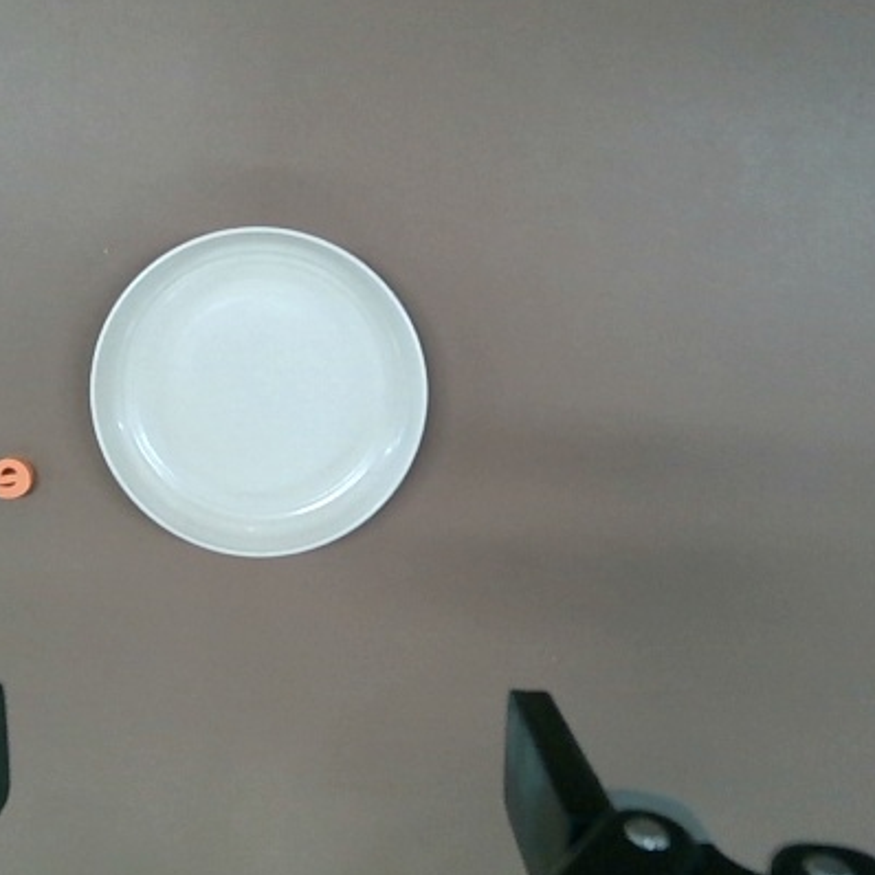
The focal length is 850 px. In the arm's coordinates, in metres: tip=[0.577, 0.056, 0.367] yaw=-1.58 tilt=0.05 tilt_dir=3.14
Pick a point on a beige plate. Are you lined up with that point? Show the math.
Beige plate: at (260, 390)
Where the gripper would land: (296, 398)
Error right in the image ≈ -0.022 m
Error up in the image ≈ 0.006 m
Image right, in the arm's axes = (cos(yaw), sin(yaw)) = (cos(-1.58), sin(-1.58)) = (-0.009, -1.000)
Image up, in the arm's axes = (-sin(yaw), cos(yaw)) = (1.000, -0.009)
Move = error right * image right + error up * image up = -0.022 * (-0.009, -1.000) + 0.006 * (1.000, -0.009) = (0.006, 0.022) m
New position = tip + move = (0.577, 0.056) + (0.006, 0.022) = (0.583, 0.078) m
Distance to move = sqrt(0.006^2 + 0.022^2) = 0.023 m
Lined up (within 0.02 m)? 0.023 >= 0.02, so no
